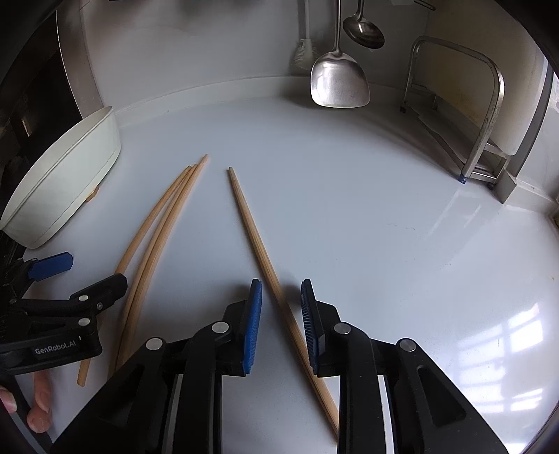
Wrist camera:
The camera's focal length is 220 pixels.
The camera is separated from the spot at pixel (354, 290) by 0.129 m.
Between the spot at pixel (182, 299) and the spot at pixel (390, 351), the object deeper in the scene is the spot at pixel (182, 299).
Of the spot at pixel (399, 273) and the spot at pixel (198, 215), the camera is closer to the spot at pixel (399, 273).
